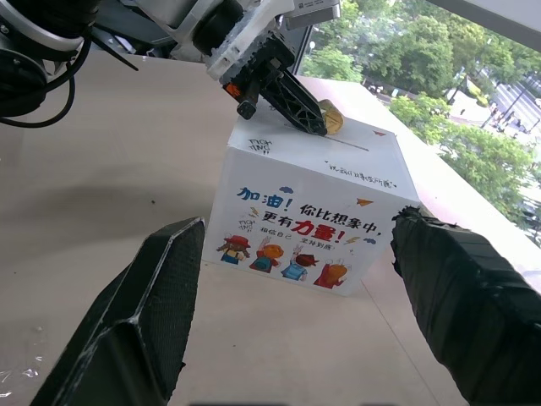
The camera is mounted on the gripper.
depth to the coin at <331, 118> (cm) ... 32.8
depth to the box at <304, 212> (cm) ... 31.1
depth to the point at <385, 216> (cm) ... 30.6
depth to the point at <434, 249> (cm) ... 8.0
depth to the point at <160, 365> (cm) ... 6.7
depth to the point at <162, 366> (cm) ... 6.8
